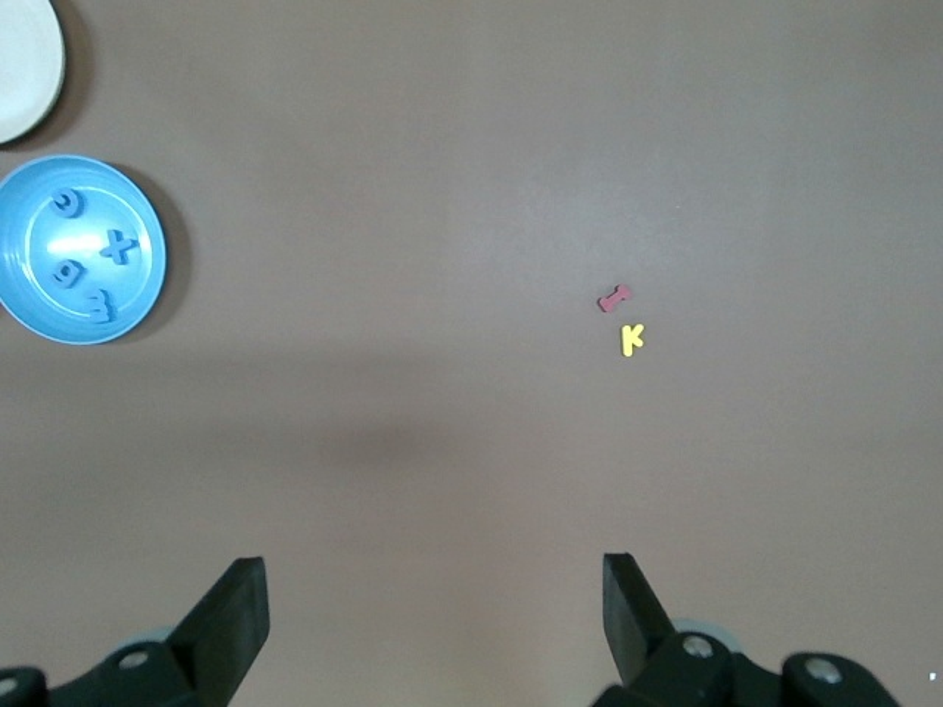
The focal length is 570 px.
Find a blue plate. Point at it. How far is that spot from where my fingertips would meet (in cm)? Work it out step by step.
Where the fingertips would meet: pixel (437, 563), depth ≈ 16.4 cm
Blue plate: pixel (83, 251), depth ≈ 60.8 cm
Ahead = object depth − fingertip depth = 60.8 − 16.4 = 44.4 cm
Right of the fingertips ≈ -41.1 cm
Down from the fingertips ≈ -17.3 cm
Distance = √(ahead² + right² + down²) = √(44.4² + (-41.1)² + (-17.3)²) = 62.9 cm
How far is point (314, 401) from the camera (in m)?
0.633
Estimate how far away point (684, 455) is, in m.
0.628
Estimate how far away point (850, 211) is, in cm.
58.8
